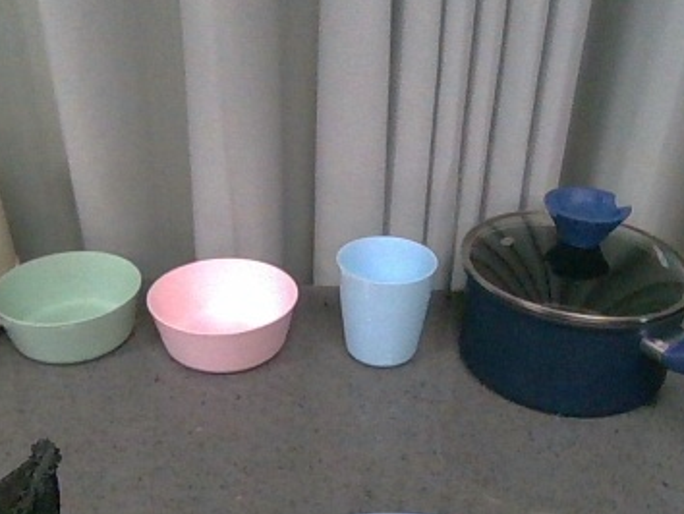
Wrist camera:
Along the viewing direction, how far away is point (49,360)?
Close to 57.5 cm.
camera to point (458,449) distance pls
I'd say 51.0 cm.
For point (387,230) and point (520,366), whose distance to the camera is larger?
Point (387,230) is farther.
